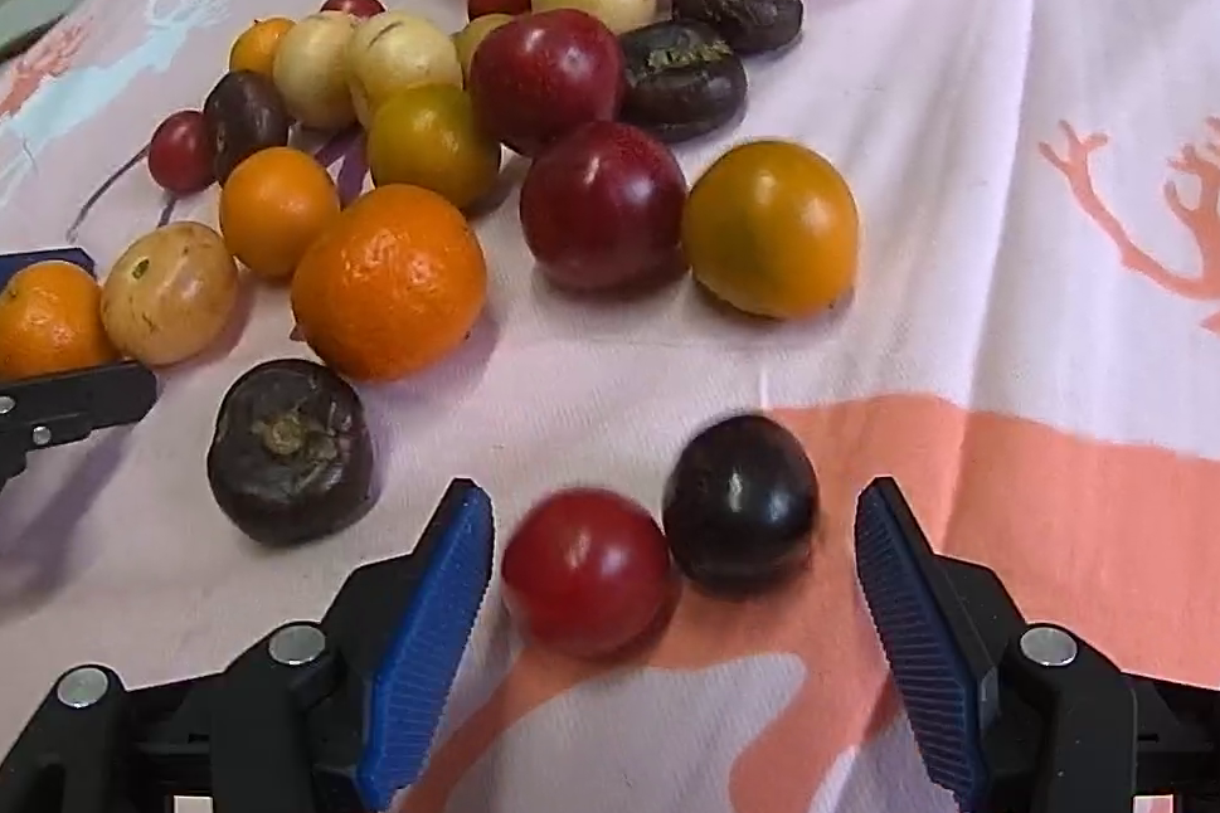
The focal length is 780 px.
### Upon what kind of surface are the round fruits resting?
A patterned fabric cloth

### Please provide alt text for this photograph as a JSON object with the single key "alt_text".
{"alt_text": "A robotic gripper is open around two small round fruits, with more fruits of various colours lying behind them."}

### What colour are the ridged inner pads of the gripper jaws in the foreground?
Blue

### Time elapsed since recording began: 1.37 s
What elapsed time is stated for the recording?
1.37 s

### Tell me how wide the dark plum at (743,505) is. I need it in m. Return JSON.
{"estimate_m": 0.026}

